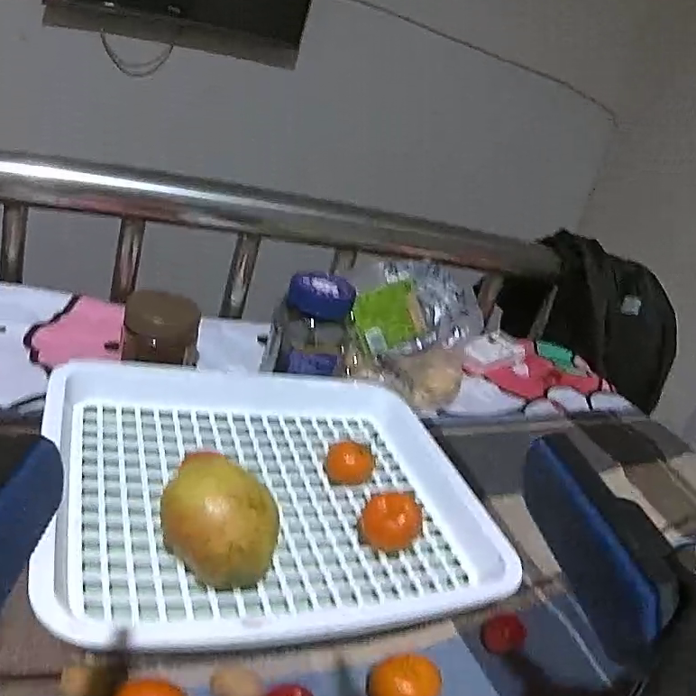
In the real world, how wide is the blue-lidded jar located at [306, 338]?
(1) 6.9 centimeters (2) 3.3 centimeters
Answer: 1
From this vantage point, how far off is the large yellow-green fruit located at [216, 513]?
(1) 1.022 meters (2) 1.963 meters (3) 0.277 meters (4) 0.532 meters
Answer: 3
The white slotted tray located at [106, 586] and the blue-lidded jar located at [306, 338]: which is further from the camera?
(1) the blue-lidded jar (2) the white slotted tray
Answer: 1
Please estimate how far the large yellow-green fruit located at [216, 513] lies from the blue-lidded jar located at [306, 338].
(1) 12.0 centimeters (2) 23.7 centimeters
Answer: 2
